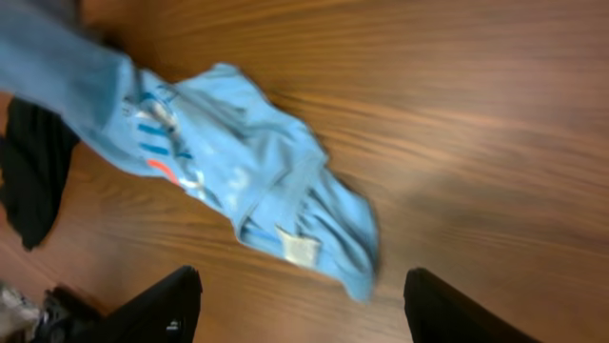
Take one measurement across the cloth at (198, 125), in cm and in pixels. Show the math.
Physical span ~ 14.9 cm
Edges: (167, 178), (234, 67)
Span in the image = sqrt((234 - 167)**2 + (178 - 67)**2) = 130 px
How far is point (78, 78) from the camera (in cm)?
33.3
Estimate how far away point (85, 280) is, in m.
0.488
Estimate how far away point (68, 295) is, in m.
0.508
